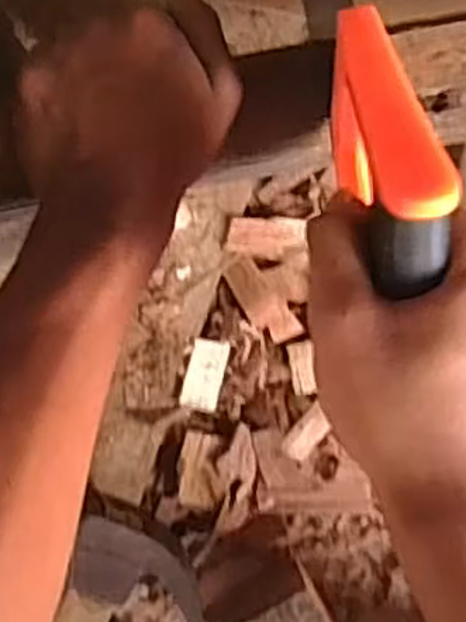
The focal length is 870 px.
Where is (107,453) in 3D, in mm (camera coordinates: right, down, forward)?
(-74, 82, 527)

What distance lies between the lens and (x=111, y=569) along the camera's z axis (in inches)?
19.63

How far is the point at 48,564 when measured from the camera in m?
0.269

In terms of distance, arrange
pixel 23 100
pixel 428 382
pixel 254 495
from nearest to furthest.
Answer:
pixel 428 382
pixel 23 100
pixel 254 495

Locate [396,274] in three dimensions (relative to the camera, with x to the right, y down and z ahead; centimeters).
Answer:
(5.4, -1.3, 30.0)

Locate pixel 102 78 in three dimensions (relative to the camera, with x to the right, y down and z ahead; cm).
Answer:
(-5.6, -9.9, 36.2)

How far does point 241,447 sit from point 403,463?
246 millimetres

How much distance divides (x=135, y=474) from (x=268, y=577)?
0.105m

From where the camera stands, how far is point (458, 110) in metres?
0.431

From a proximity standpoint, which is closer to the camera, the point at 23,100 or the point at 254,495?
the point at 23,100

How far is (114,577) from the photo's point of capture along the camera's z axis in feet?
1.644

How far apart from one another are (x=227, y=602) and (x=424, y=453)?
0.295 metres

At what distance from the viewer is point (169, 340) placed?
0.522m

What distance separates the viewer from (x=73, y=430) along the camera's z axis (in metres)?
0.293

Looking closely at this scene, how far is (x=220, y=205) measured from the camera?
52.4 centimetres

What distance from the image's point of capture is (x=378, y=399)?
0.302 metres

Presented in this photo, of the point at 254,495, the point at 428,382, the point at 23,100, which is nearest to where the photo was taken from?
the point at 428,382

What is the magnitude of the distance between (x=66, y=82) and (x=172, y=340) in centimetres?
19.9

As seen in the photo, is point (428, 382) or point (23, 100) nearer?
point (428, 382)

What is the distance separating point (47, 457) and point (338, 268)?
0.115 metres

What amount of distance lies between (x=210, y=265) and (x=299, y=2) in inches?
6.58

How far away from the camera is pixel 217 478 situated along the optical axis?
0.540 meters
